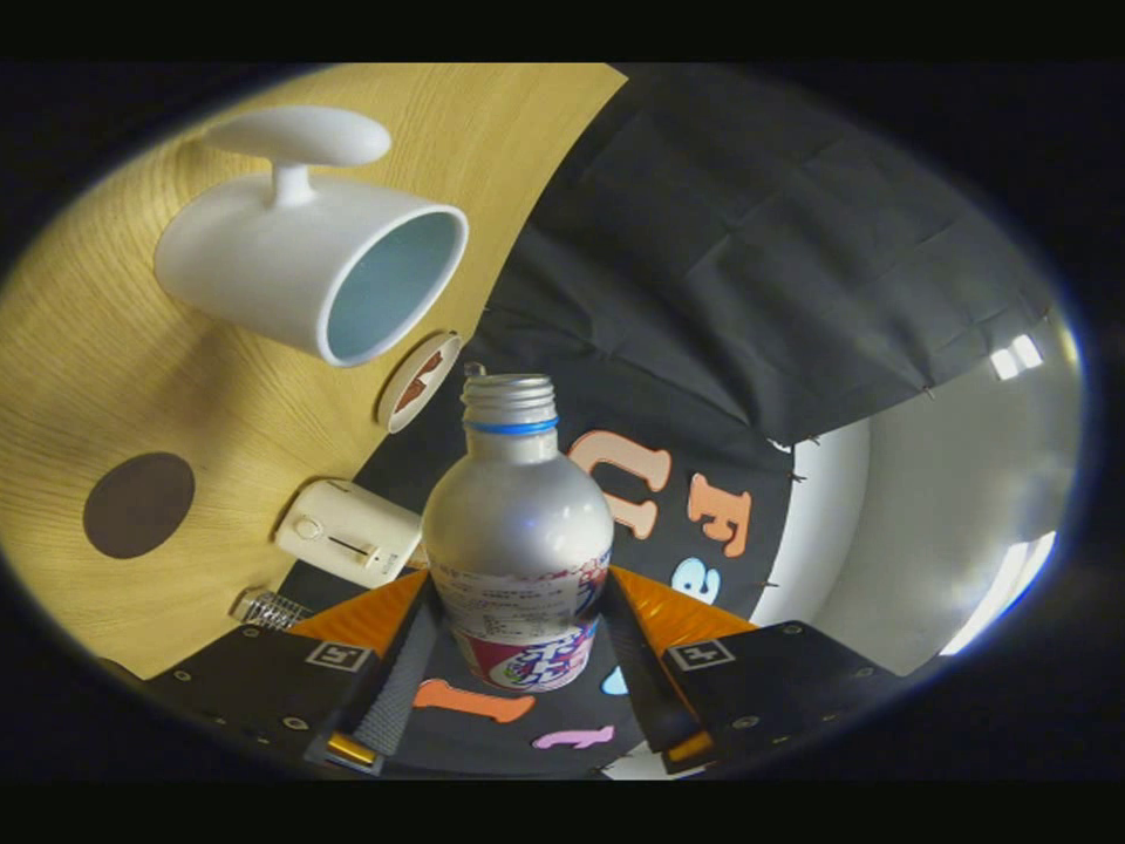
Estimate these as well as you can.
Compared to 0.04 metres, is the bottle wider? yep
